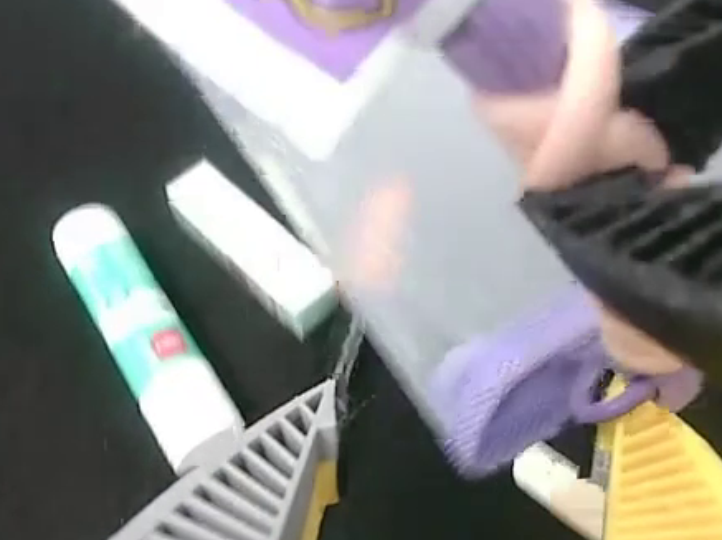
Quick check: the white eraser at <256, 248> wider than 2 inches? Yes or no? no
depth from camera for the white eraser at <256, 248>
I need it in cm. 21.9 centimetres or so.
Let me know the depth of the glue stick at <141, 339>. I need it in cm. Close to 20.0 centimetres.
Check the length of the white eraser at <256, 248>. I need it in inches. I'd put the white eraser at <256, 248> at 2.5 inches.
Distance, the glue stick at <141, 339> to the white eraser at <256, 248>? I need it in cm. Straight line: 4.1 centimetres.
